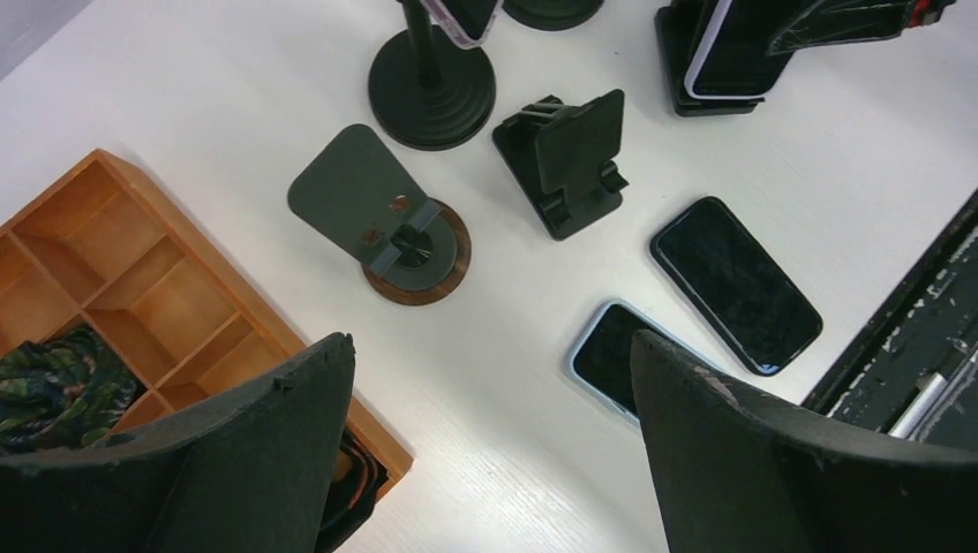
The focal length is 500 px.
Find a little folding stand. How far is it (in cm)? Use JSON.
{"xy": [558, 141], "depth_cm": 33.3}
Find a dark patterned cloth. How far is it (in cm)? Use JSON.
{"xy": [69, 386], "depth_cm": 34.1}
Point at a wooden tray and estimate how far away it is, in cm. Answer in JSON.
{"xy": [141, 281], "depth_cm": 39.5}
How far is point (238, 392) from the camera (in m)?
0.097
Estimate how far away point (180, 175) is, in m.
0.429
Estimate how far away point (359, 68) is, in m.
0.443
